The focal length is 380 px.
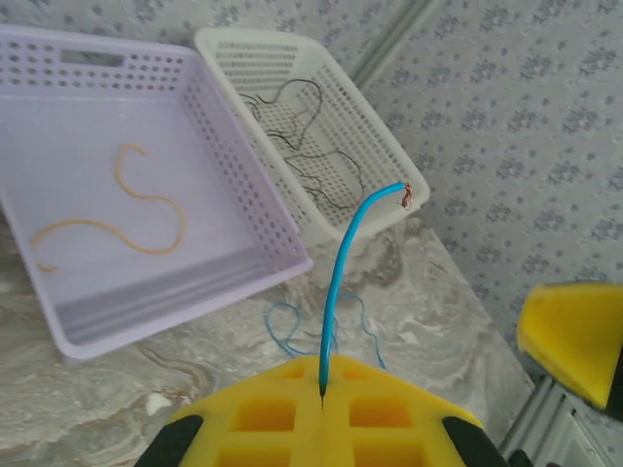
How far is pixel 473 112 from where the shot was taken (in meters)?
0.723

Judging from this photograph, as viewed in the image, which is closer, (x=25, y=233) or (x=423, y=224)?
(x=25, y=233)

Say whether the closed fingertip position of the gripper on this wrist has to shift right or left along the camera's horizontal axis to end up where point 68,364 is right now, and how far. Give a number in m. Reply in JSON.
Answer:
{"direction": "left", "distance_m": 0.218}

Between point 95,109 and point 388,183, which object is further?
point 388,183

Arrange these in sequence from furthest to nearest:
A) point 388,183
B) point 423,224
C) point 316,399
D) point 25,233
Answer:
point 423,224 → point 388,183 → point 25,233 → point 316,399

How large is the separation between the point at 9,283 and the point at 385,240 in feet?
1.674

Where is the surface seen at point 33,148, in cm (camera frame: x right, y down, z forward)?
(-30.3, -9.2, 40.5)

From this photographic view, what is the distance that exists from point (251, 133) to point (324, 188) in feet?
0.640

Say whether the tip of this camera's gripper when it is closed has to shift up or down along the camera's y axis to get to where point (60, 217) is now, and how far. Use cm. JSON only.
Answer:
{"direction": "up", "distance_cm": 5.2}

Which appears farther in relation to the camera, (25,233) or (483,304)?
(483,304)

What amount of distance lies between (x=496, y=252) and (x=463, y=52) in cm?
38.9

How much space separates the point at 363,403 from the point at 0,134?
0.485m

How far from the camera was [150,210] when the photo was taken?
0.444 meters

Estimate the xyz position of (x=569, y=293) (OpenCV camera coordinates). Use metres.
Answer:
(0.116, 0.027, 0.172)

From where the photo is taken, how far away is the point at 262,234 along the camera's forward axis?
48.3cm

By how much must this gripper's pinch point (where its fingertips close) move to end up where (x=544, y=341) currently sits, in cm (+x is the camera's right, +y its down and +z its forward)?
(9.8, 1.2, 7.2)

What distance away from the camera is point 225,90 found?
47.1 centimetres

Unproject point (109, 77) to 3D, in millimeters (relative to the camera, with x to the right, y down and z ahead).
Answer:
(-255, -194, 467)

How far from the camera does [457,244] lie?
808mm

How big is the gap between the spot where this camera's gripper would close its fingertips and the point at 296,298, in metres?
0.408

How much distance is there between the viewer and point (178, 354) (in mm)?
384

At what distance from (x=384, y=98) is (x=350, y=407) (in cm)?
86.0

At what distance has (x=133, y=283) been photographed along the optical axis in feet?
1.289

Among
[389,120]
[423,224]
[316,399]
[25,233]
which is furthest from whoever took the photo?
[389,120]

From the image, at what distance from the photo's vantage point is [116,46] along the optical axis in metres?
0.437

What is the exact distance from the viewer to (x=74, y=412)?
317 millimetres

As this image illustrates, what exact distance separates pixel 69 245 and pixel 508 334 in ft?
2.544
